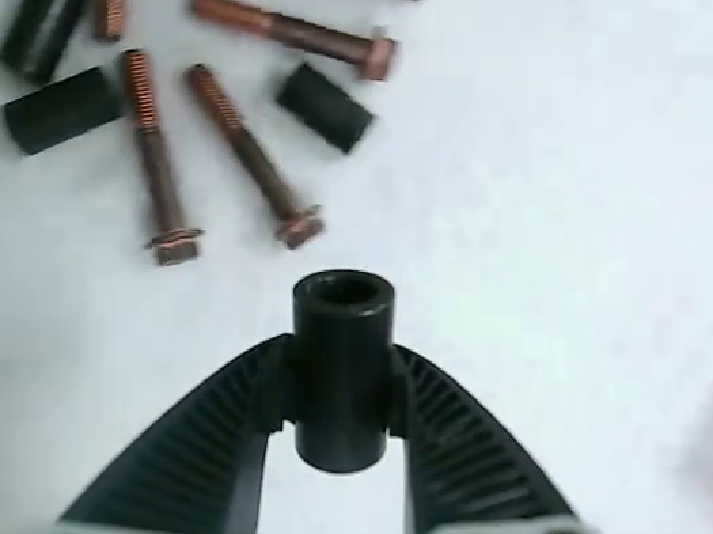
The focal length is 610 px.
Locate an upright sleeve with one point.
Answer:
(344,319)

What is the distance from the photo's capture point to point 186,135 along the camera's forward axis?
22.0 cm

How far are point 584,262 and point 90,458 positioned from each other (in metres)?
0.202

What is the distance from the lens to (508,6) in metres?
0.237

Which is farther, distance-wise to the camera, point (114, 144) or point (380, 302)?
point (114, 144)

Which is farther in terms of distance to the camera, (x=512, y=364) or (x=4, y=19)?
(x=512, y=364)

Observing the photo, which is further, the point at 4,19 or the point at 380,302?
the point at 4,19

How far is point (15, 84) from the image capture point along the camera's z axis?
0.691 ft

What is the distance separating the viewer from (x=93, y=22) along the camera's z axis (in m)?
0.214

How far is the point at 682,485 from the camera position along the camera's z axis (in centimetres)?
25.9

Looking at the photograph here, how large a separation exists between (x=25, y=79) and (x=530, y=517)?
0.201 m

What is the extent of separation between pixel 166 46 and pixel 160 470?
0.555 ft

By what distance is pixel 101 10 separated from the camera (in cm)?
20.8

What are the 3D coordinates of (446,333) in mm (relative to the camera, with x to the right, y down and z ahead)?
(35, 26, 239)

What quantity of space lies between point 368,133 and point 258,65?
47 millimetres

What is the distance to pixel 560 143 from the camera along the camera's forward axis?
0.244 m

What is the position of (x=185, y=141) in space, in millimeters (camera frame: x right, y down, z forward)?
(-61, -45, 220)

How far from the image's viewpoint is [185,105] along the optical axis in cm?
22.0
